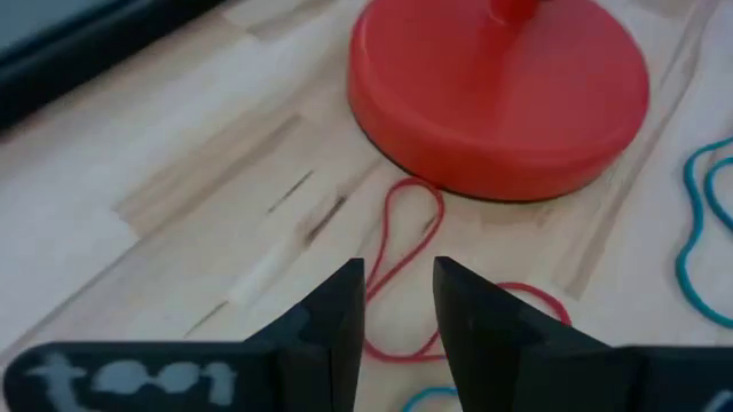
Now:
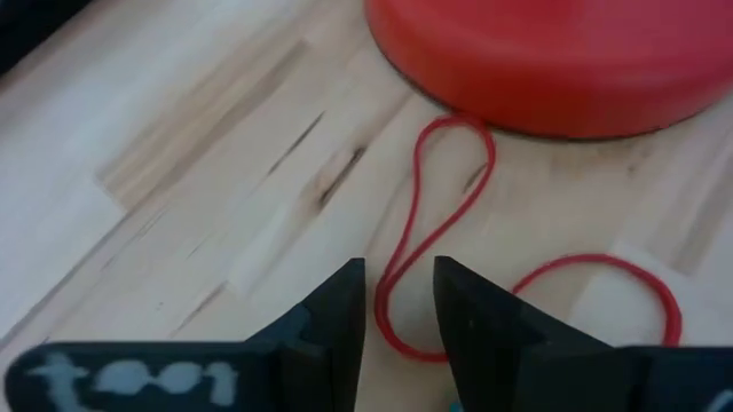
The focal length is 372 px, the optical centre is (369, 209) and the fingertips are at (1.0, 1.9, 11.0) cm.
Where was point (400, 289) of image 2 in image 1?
[372, 305]
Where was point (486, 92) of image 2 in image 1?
[437, 164]
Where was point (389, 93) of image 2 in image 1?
[365, 158]
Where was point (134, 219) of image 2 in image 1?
[146, 244]
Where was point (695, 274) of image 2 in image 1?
[582, 299]
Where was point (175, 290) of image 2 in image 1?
[183, 304]
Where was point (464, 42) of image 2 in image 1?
[421, 129]
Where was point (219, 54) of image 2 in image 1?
[228, 117]
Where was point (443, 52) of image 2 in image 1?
[406, 134]
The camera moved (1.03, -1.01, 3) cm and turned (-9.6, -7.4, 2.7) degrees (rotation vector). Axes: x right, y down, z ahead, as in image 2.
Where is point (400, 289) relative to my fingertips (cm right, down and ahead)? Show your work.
Same point in image 1: (372, 305)
Lens distortion: small
Without the rotation = (372, 305) rotated by (9.6, 7.4, -2.7) degrees = (423, 240)
Shift in y = 240 - 289 = -49 px
Pixels from centre = 240 - 209 = 31 px
Depth = (focal length * move down - pixels from centre * move ahead) / shift = (372 * (-1.01) - 31 * 3) / (-49) = (-375.72 - 93) / (-49) = -468.72 / (-49) = 9.6 cm
Right of the camera = (x - centre x) * depth / focal length = (400 - 369) * 9.6 / 372 = 0.8 cm
Down from the camera = (y - centre y) * depth / focal length = (289 - 209) * 9.6 / 372 = 2.1 cm
From the fingertips = (right, down, depth) - fingertips = (0.8, 2.1, 9.6) - (1.0, 1.9, 11.0) = (-0.2, 0.2, -1.4) cm
Between the fingers? yes
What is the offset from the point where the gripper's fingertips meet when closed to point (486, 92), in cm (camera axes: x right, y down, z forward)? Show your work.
Same point in image 1: (437, 164)
Lens distortion: small
Without the rotation = (437, 164) rotated by (9.6, 7.4, -2.7) degrees = (488, 91)
Shift in x = 488 - 486 = 2 px, too small to triangulate
Depth ≈ 10.6 cm
Right of the camera = (x - centre x) * depth / focal length = (486 - 369) * 10.6 / 372 = 3.3 cm
Down from the camera = (y - centre y) * depth / focal length = (92 - 209) * 10.6 / 372 = -3.3 cm
From the fingertips = (right, down, depth) - fingertips = (3.3, -3.3, 10.6) - (1.0, 1.9, 11.0) = (2.3, -5.2, -0.4) cm
Between the fingers? no
